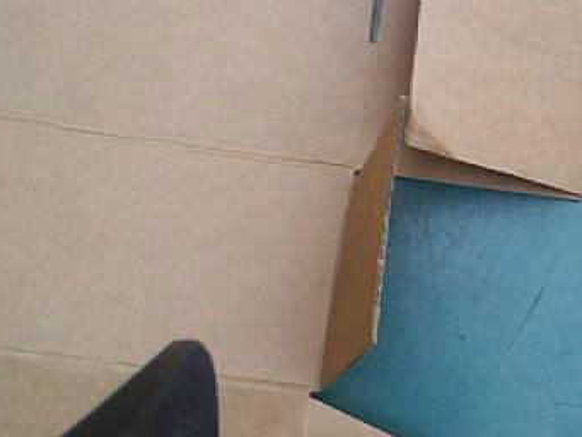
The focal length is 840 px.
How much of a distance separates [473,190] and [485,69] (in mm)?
57

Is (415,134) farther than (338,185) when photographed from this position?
No

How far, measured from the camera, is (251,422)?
357 millimetres

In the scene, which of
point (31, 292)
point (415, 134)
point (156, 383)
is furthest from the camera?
point (31, 292)

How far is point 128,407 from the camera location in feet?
0.332

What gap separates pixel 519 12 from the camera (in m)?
0.351

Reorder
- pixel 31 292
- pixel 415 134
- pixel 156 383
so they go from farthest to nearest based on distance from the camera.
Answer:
1. pixel 31 292
2. pixel 415 134
3. pixel 156 383

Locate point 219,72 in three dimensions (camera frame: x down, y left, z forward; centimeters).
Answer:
(-6.6, 3.2, 38.7)

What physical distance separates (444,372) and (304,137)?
4.72 inches

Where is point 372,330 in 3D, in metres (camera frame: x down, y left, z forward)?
(0.036, -0.026, 0.269)

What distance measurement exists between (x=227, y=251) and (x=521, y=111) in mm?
139

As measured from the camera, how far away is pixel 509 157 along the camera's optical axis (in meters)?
0.340

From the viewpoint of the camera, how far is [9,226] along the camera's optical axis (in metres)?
0.381

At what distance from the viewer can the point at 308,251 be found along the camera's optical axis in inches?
14.47

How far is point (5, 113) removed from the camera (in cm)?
39.3

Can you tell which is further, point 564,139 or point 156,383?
point 564,139

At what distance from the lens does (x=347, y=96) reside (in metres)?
0.380

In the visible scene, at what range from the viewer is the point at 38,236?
378 millimetres

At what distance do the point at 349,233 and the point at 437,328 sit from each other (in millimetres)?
57

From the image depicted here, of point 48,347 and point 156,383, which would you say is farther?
point 48,347

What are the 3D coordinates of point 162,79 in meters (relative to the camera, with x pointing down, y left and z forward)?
(-0.063, 0.057, 0.388)

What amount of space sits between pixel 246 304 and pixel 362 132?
0.091 meters

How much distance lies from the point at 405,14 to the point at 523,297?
0.459 ft
